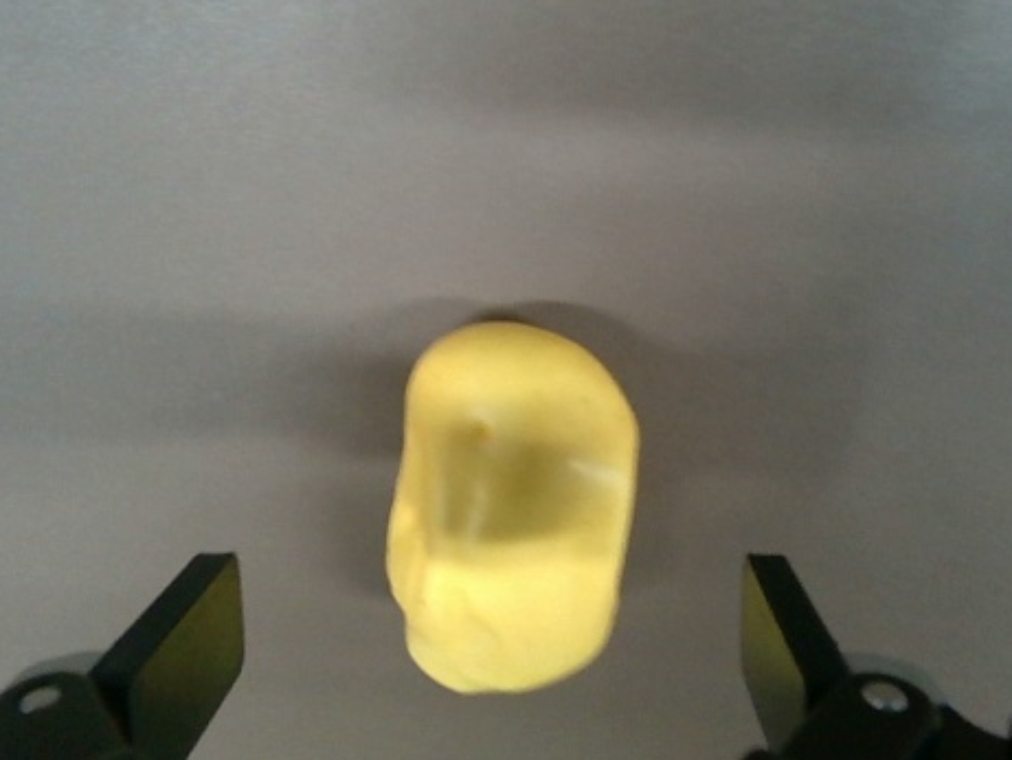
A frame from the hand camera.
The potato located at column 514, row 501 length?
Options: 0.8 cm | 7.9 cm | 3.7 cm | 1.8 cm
7.9 cm
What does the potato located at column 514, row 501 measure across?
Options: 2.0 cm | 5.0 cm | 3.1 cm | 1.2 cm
5.0 cm
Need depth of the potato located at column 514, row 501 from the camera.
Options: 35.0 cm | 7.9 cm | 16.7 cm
16.7 cm
